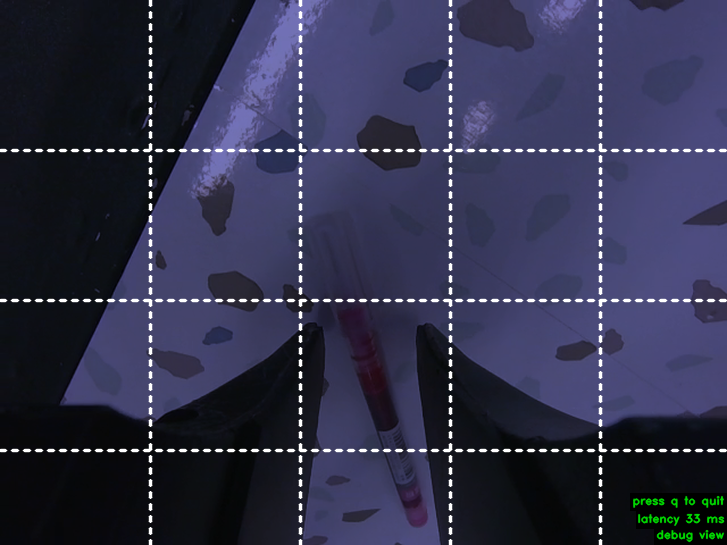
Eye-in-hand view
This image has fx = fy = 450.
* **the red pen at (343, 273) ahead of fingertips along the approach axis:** 1.4 cm
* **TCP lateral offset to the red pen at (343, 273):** 0.8 cm left
